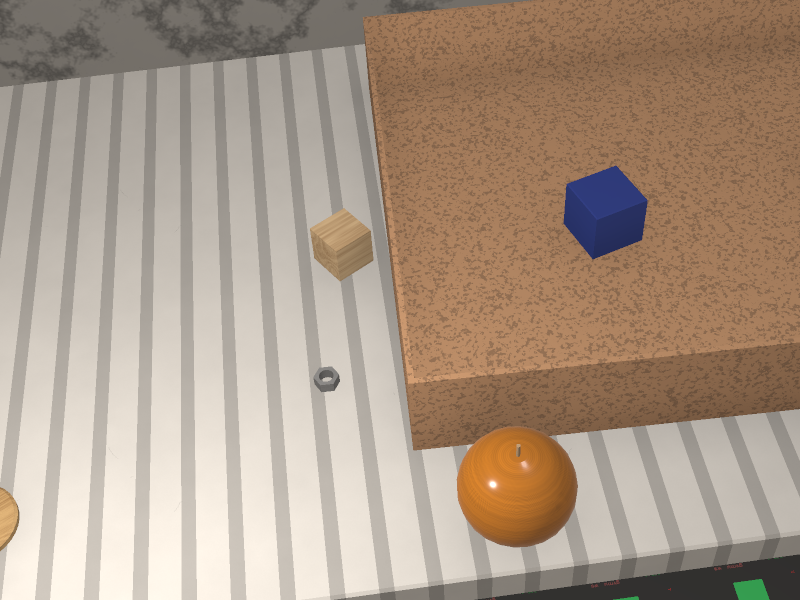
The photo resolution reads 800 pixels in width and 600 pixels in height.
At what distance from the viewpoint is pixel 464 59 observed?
1.06 meters

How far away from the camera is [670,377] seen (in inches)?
30.66

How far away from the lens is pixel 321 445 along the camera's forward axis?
0.82 meters

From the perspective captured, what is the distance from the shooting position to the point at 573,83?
3.485 ft

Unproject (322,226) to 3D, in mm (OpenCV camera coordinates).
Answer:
(-60, -57, 915)

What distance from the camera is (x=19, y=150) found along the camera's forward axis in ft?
3.43

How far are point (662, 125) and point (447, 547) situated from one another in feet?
1.46

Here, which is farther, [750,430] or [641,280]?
[641,280]

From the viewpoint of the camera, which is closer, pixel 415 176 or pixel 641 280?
pixel 641 280

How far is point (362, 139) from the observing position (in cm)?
103.1

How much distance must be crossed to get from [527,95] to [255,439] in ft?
1.37

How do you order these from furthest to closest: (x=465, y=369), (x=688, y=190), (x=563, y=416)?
(x=688, y=190) > (x=465, y=369) > (x=563, y=416)

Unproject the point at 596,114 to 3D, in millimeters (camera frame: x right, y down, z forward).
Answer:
(171, -161, 1033)

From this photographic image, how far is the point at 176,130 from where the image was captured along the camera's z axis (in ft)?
3.45

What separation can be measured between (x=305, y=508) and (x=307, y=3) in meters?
0.63

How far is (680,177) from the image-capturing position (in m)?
0.97

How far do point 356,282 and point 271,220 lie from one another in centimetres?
10.1
